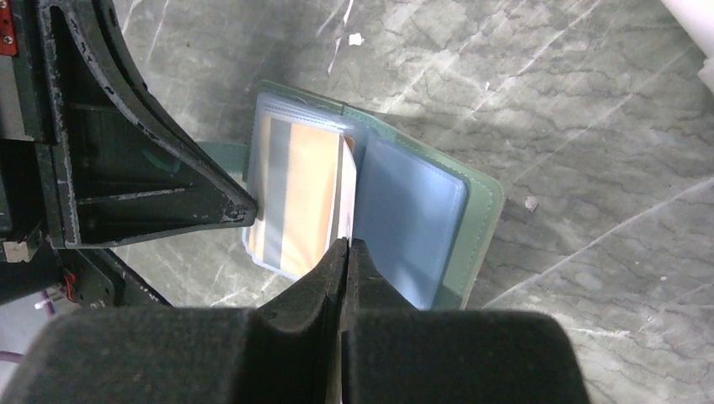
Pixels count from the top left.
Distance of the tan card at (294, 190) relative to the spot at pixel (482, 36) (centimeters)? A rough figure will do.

11 cm

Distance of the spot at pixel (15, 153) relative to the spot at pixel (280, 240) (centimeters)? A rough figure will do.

12 cm

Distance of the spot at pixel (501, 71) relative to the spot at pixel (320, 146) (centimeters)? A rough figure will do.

9 cm

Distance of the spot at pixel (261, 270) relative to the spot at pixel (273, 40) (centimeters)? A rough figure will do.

14 cm

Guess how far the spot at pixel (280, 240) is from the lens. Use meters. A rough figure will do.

0.20 m from the camera.

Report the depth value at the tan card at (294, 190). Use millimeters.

It's 191 mm away.

